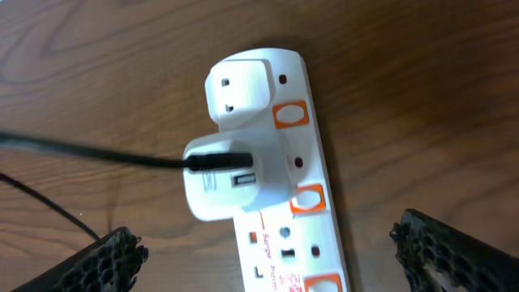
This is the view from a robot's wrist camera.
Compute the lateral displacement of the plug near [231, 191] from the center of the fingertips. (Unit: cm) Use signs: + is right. -1.4
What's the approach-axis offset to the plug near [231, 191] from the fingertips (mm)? 48
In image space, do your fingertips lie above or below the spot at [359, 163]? below
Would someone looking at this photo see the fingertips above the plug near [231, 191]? no
